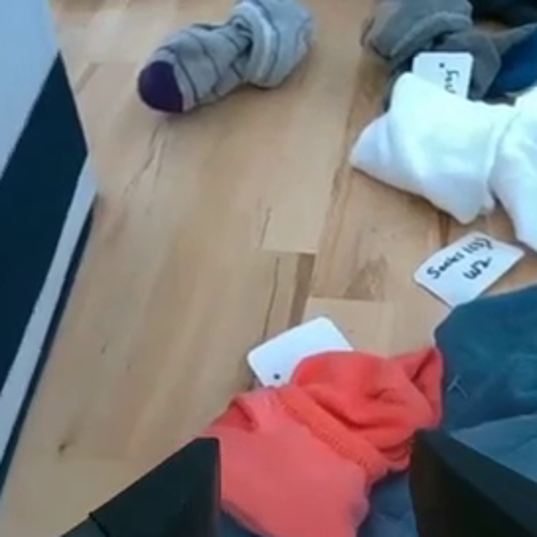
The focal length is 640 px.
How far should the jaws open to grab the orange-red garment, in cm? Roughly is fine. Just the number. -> 6
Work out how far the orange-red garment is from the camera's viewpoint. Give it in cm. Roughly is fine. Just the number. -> 25
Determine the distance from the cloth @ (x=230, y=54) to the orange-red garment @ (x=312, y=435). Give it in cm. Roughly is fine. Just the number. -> 30
